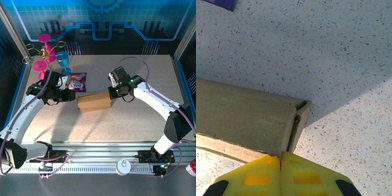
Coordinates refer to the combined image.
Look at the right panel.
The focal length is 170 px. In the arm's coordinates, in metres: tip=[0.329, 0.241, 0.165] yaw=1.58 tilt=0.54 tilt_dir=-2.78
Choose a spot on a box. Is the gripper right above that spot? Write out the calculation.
Box: pixel (216, 113)
Where the gripper would land: (303, 126)
Gap right in the image ≈ -0.042 m
Gap up in the image ≈ 0.026 m
Image right, in the arm's axes = (cos(yaw), sin(yaw)) = (cos(1.58), sin(1.58)) = (-0.009, 1.000)
Image up, in the arm's axes = (-sin(yaw), cos(yaw)) = (-1.000, -0.009)
Move = gap right × image right + gap up × image up = -0.042 × (-0.009, 1.000) + 0.026 × (-1.000, -0.009) = (-0.026, -0.042) m
New position = tip + move = (0.329, 0.241) + (-0.026, -0.042) = (0.303, 0.199) m
Length of the move = √((-0.026)² + (-0.042)²) = 0.049 m
Lined up (within 0.02 m)? 0.049 ≥ 0.02, so no
